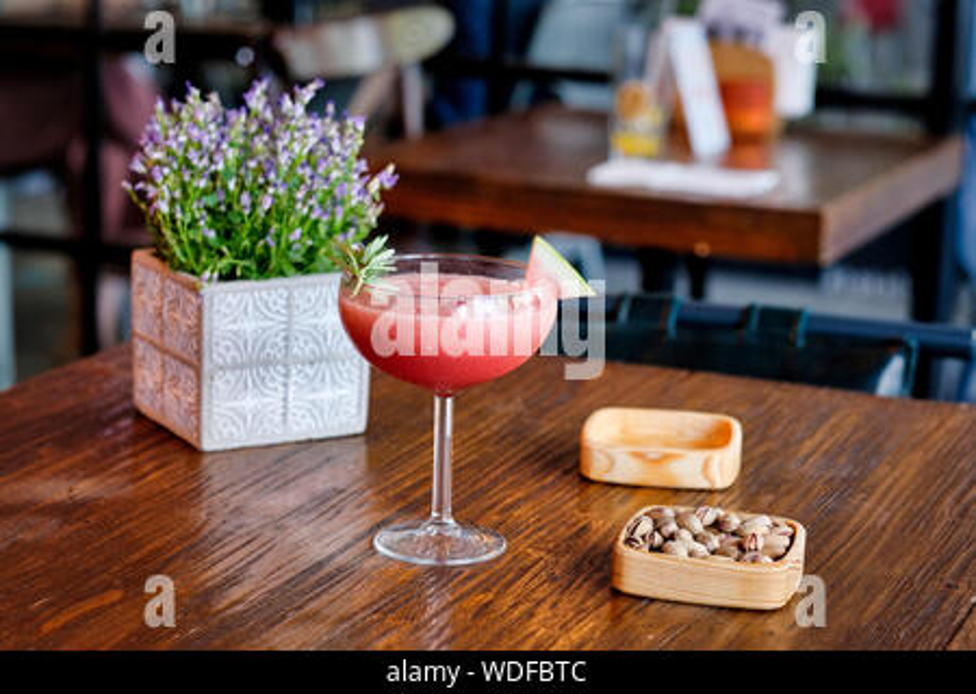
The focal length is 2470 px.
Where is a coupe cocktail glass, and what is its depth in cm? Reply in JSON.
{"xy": [445, 361], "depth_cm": 129.0}
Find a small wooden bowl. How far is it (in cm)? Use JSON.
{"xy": [710, 575], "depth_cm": 122.6}
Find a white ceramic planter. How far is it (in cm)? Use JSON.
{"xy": [244, 358], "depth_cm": 143.3}
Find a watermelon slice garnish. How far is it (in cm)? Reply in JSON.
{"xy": [556, 272], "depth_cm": 132.8}
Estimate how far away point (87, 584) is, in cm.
124.8
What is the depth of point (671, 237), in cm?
223.2
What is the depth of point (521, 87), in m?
3.00
